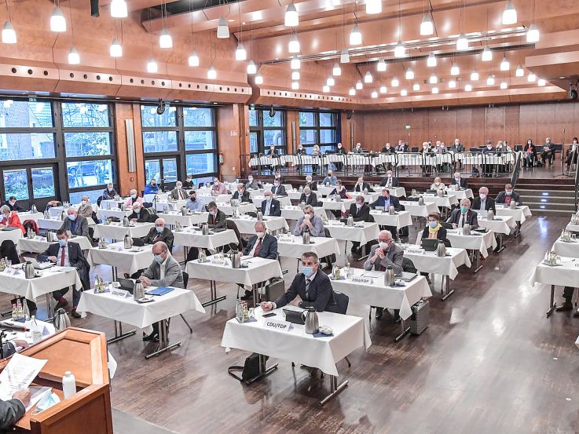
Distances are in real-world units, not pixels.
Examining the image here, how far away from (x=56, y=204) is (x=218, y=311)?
9.15 m

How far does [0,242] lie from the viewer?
11.9 m

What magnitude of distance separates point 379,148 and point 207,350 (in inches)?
1157

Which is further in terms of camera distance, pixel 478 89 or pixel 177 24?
pixel 478 89

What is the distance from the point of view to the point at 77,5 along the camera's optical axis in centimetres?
1525

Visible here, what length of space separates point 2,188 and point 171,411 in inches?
520

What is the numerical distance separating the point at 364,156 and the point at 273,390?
1896 cm

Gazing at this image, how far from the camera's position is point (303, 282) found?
6.64 meters

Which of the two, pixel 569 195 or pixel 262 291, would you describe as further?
pixel 569 195

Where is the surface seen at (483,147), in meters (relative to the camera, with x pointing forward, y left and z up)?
(27.88, -9.52, 3.43)

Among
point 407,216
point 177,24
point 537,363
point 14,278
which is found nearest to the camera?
point 537,363

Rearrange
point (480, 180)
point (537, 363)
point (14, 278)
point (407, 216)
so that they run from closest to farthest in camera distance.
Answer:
point (537, 363)
point (14, 278)
point (407, 216)
point (480, 180)

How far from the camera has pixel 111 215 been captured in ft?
49.9

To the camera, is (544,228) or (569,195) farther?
(569,195)

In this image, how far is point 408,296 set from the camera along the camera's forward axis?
23.5ft

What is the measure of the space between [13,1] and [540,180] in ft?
55.4

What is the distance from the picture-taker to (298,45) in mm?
11611

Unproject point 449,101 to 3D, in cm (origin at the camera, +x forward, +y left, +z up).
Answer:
(3099, -876, 632)

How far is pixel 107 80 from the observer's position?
54.9 feet

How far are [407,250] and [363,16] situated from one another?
11.4 m

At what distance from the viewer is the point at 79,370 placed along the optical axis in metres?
2.77

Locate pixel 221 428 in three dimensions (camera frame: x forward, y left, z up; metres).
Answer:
(5.13, 0.63, -1.95)

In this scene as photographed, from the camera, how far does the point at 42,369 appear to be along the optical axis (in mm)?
2827
